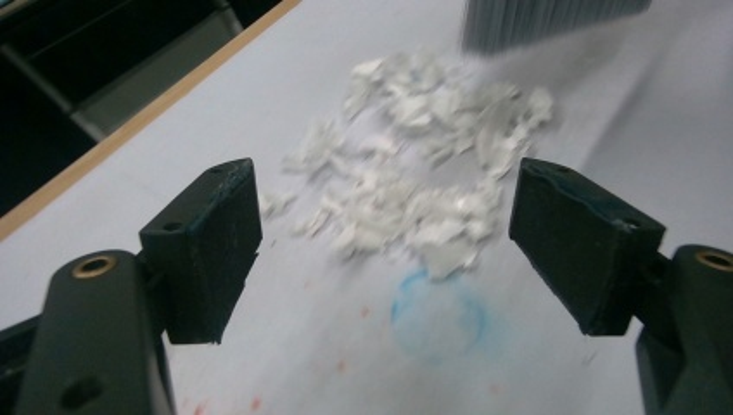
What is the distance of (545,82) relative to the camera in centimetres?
26.9

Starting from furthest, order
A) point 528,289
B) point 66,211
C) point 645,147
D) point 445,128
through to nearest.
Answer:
1. point 66,211
2. point 445,128
3. point 645,147
4. point 528,289

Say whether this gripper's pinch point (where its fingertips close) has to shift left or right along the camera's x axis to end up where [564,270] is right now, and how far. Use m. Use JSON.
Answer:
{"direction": "right", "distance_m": 0.040}

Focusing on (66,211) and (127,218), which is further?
(66,211)

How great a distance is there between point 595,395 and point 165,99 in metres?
0.543

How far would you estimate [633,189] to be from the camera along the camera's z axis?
196 mm

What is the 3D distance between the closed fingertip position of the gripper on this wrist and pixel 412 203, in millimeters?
115

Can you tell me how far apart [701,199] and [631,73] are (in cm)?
11.0

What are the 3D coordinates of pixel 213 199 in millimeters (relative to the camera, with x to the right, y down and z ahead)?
(-34, -2, 83)

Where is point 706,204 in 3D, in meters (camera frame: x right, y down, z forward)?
(0.164, -0.002, 0.180)

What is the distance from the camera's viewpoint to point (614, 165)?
0.208 m

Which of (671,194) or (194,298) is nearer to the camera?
(194,298)

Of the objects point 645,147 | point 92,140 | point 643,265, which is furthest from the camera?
point 92,140

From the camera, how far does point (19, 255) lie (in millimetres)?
322

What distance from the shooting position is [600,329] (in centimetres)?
7.7

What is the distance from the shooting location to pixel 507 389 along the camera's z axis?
15.5cm

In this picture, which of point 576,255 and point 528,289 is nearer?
point 576,255

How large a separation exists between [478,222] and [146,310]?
0.563 ft

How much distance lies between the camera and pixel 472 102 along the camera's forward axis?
273 mm

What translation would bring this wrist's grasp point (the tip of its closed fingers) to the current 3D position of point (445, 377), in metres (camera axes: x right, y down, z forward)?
(0.030, 0.080, 0.057)

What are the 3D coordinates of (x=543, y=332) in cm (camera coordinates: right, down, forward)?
(7.8, 5.5, 16.5)

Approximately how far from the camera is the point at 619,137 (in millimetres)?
220

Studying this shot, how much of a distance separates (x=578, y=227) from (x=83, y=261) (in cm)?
10.0

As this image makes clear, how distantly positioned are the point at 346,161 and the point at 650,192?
0.184 m

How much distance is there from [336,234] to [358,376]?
0.088 m

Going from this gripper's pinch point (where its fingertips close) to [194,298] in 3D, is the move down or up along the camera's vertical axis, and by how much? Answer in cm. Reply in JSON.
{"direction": "down", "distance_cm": 2.3}

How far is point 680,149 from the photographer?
20.3 cm
